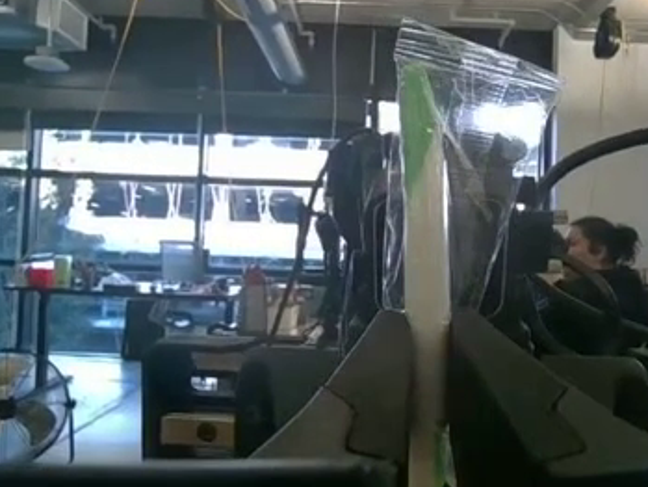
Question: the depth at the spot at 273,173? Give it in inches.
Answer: 180.4 in

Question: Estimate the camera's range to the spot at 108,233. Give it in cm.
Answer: 468.5 cm

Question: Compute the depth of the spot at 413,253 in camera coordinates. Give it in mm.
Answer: 100 mm

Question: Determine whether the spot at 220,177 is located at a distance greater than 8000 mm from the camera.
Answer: no

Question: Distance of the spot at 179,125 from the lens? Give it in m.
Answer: 4.670 m

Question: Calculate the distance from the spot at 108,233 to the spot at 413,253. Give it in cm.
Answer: 486.5 cm

